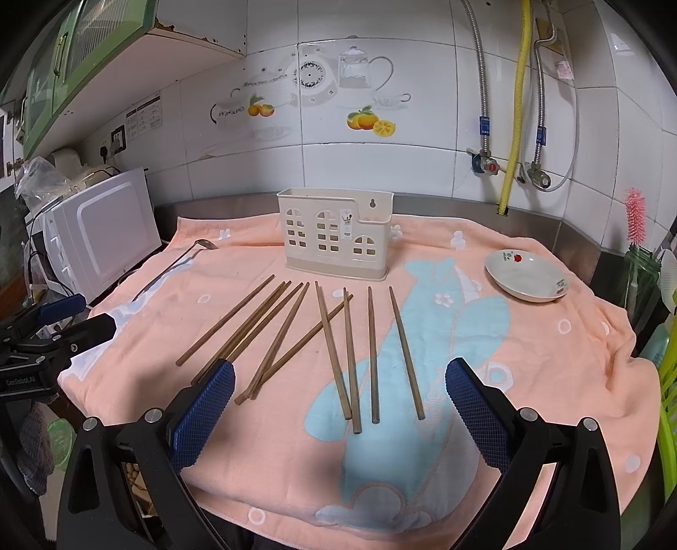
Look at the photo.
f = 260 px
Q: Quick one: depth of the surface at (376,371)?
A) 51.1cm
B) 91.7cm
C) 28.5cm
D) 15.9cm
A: C)
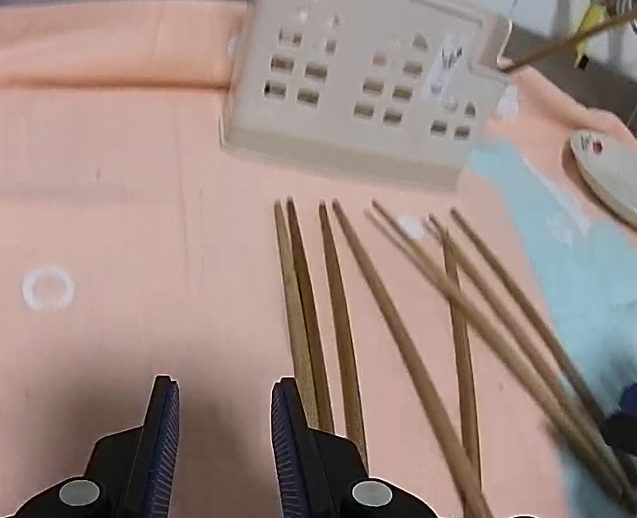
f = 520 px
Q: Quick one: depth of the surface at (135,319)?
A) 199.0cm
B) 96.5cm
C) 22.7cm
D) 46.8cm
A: C)
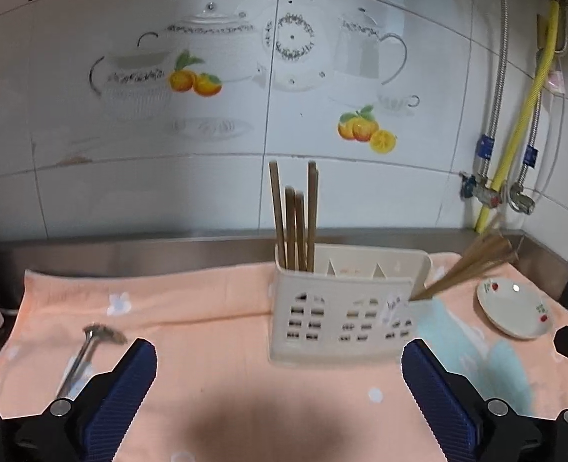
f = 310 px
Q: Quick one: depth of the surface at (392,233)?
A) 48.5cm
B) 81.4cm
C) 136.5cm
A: A)
